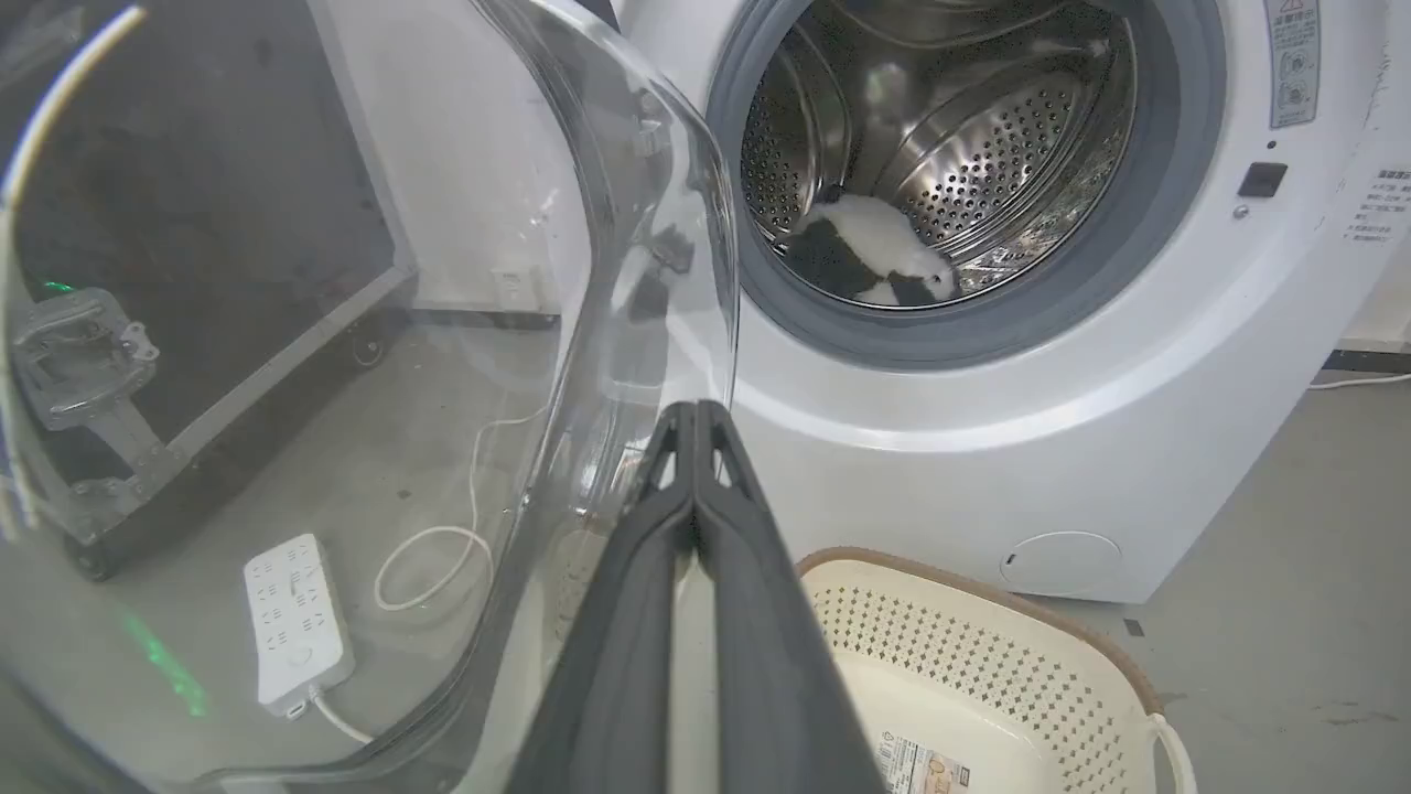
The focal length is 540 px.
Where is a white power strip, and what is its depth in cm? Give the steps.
Position in the image: (293, 611)
Edges: (255, 637), (338, 616)
Apparent size = √((338 - 255)² + (637 - 616)²) = 86 px
Physical size ≈ 10.0 cm
Distance = focal length · physical size / apparent size = 540 · 10.0 / 86 = 62.8 cm
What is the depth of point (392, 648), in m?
0.63
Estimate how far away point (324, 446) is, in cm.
95.3
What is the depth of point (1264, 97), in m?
0.31
